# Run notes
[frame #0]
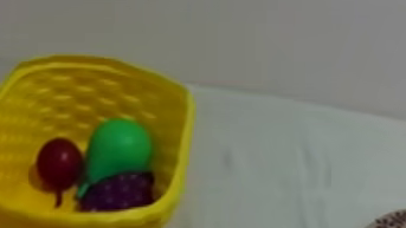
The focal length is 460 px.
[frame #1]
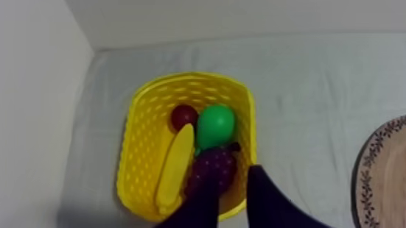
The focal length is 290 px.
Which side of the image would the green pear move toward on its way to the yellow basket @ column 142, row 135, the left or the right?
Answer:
left
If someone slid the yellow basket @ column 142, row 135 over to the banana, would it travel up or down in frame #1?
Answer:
down
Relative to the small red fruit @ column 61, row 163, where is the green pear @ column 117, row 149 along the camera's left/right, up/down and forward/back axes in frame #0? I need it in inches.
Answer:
2.1 inches right, then 0.5 inches up, then 0.3 inches forward
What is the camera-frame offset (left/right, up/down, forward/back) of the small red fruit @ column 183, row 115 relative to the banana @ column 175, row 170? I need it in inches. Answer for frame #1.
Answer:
0.4 inches right, then 3.4 inches up, then 1.7 inches forward
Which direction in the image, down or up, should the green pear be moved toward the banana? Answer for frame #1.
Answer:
down
